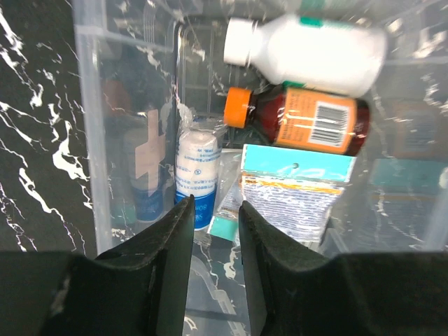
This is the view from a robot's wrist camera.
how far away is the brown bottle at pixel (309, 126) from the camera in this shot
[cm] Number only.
18.4
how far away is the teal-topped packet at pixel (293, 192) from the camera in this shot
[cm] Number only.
20.4
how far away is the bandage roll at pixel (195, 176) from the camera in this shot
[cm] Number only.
21.1
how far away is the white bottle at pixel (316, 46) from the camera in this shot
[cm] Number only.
16.9
